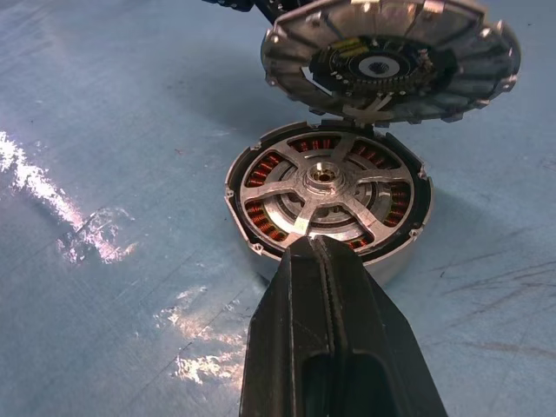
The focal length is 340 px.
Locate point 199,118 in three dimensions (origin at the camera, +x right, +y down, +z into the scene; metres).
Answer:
(-0.057, -0.069, 0.263)

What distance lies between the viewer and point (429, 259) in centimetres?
17.1

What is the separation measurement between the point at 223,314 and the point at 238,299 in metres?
0.010

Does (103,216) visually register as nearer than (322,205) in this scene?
No

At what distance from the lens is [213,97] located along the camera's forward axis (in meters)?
0.278

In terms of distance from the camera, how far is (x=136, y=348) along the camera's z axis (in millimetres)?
155

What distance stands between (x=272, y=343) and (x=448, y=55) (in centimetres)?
10.1

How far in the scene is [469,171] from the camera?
197 mm

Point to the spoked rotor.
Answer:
(325,186)

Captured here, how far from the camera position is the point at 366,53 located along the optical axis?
0.118 metres

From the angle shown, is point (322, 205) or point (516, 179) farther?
point (516, 179)

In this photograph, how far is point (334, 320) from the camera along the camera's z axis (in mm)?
64

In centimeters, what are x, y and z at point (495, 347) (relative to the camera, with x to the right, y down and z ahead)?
(9.3, 5.8, 14.2)

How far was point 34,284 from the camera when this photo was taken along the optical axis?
0.600ft

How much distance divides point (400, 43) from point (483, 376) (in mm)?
130

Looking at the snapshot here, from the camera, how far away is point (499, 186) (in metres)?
0.188

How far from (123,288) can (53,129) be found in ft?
0.576

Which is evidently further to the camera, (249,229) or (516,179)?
(516,179)
